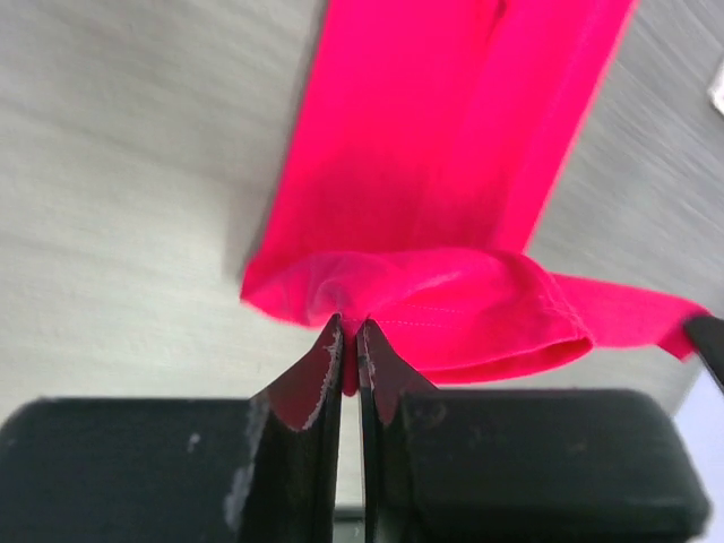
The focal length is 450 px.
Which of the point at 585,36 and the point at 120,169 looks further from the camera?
the point at 585,36

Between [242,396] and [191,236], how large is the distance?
119 mm

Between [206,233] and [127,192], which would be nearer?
[127,192]

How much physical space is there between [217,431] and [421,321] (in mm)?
156

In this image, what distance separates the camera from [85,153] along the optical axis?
226mm

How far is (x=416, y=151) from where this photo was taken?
11.55 inches

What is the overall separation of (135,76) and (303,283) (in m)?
0.137

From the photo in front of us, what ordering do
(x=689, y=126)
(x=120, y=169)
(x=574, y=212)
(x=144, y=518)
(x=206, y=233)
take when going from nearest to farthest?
(x=144, y=518) → (x=120, y=169) → (x=206, y=233) → (x=574, y=212) → (x=689, y=126)

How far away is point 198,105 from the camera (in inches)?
9.45

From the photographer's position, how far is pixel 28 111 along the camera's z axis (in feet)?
0.692

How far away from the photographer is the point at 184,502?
0.096ft

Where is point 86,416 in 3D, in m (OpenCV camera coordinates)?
(-0.021, 0.011, 0.033)

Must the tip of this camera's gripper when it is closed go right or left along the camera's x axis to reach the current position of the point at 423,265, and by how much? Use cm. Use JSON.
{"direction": "right", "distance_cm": 2.8}

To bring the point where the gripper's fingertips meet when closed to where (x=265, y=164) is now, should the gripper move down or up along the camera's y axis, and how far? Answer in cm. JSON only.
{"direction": "up", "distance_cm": 8.4}

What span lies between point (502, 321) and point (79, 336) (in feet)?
0.763

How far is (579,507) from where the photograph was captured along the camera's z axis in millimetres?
29

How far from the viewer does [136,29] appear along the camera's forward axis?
0.714ft

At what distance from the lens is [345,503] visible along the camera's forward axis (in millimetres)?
386

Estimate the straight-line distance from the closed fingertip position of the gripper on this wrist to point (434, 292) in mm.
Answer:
49

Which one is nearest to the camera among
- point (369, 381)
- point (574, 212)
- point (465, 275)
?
point (369, 381)

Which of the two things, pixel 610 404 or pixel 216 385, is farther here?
pixel 216 385

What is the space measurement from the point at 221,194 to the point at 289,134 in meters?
0.054

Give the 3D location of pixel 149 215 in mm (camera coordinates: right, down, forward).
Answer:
(-120, -33, 248)

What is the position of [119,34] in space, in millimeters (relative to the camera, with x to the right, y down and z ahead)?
(-120, -118, 216)

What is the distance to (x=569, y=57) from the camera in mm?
314

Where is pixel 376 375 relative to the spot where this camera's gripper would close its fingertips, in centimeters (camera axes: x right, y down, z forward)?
(0.6, 0.3, -5.6)

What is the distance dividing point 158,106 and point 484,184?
215 millimetres
